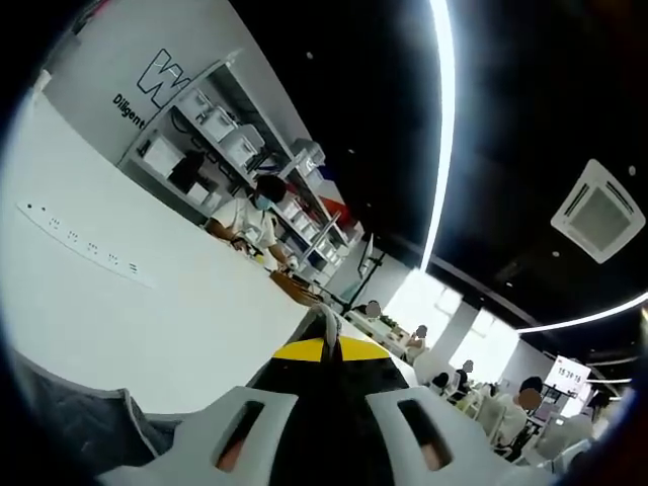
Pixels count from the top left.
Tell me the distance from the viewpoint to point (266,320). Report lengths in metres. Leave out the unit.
0.517
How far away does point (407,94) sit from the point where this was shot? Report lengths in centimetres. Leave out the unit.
169.9
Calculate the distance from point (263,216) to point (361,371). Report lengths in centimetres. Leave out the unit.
172.8
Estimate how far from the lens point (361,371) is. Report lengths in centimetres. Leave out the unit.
7.1
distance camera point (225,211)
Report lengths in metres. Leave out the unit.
1.393
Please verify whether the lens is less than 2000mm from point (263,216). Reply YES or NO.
YES
